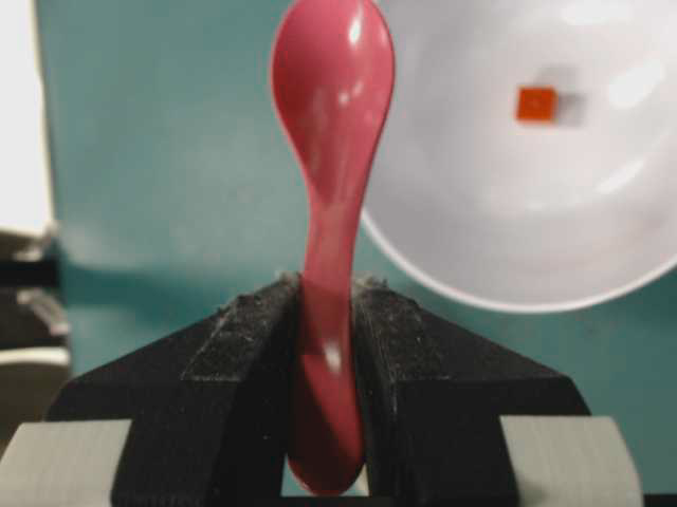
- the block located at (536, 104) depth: 28.5 centimeters
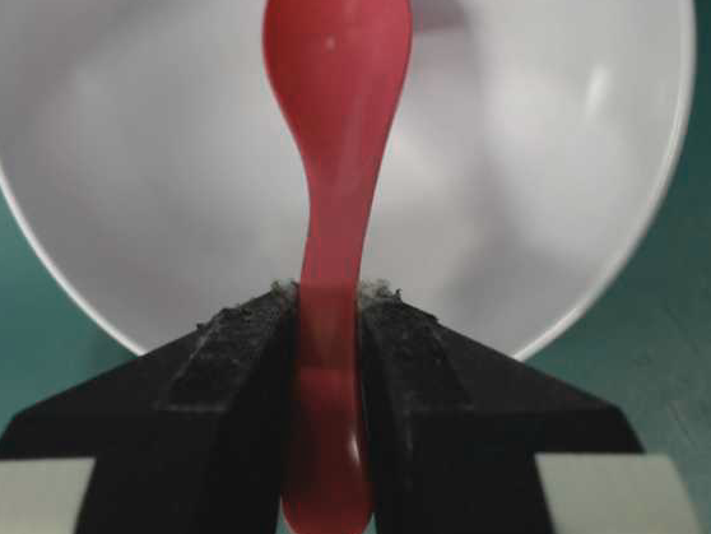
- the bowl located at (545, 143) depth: 20.5 centimeters
